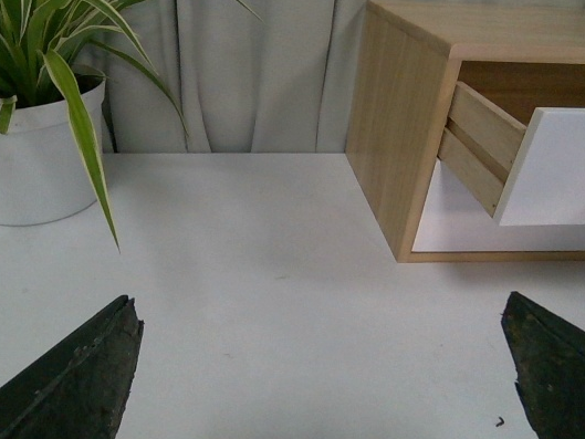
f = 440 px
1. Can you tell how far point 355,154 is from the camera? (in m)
Looks like 0.60 m.
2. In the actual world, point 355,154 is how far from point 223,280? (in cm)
Around 29 cm.
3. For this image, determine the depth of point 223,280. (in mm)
Around 407 mm.
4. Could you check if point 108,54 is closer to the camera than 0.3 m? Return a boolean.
false
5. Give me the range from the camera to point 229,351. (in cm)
The depth is 34 cm.
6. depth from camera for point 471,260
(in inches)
18 in or so.
